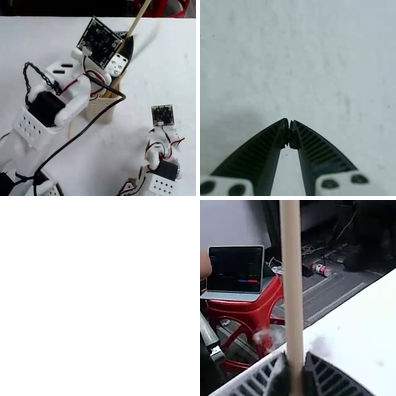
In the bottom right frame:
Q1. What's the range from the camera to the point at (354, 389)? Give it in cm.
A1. 10 cm

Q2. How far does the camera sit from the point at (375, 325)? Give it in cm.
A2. 58 cm

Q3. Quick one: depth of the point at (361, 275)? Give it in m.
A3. 2.20 m

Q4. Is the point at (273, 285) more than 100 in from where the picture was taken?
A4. no

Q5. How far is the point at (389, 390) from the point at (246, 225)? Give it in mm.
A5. 2065 mm

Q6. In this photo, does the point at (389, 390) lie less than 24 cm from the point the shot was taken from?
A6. no

